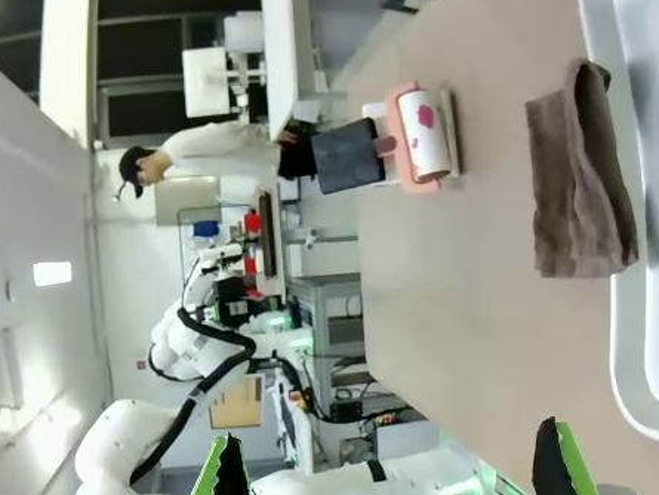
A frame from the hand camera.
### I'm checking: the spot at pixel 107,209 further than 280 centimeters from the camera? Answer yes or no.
yes

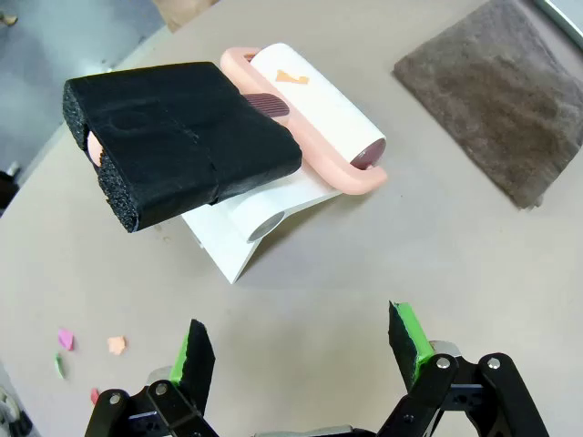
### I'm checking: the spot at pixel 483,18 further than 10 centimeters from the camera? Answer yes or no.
yes

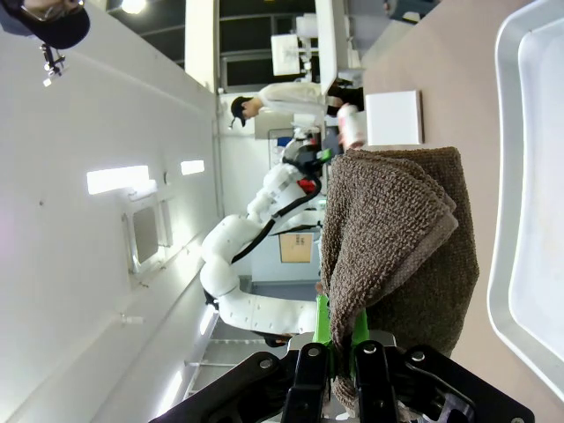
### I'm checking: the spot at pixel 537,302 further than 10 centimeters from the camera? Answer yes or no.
yes

